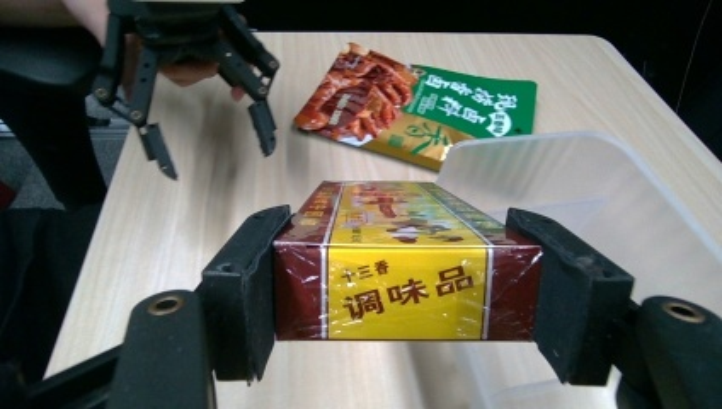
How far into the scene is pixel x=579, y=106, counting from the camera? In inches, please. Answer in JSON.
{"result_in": 16.8}

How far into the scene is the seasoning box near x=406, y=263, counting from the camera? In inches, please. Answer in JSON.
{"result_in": 2.9}

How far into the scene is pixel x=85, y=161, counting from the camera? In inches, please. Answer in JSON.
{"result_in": 17.7}

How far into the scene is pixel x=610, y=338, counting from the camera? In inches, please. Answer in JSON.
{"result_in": 2.6}

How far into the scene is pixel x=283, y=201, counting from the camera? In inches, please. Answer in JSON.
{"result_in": 12.5}

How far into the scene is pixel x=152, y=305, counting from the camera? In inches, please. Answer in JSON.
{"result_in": 2.5}

